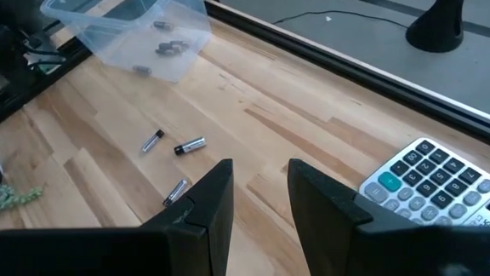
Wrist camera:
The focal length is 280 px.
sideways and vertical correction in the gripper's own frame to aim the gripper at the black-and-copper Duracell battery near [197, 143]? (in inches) 2.8 in to the left, 4.7 in down.
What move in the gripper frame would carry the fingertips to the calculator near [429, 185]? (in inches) 8.0 in to the right, 4.6 in down, 6.6 in forward.
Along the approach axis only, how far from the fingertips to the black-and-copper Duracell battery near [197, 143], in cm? Approx. 28.5 cm.
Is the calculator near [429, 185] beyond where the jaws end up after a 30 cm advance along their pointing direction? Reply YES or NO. NO.
